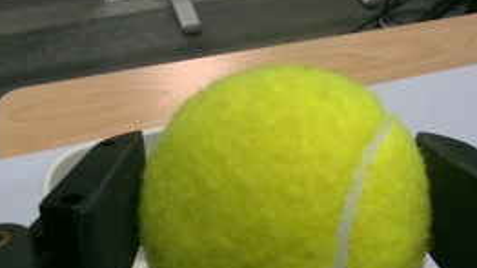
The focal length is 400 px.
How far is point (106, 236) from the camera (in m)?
0.082
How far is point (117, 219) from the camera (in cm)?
8.8
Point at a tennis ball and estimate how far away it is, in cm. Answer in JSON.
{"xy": [286, 197], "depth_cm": 7.5}
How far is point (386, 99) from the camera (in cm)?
35.9
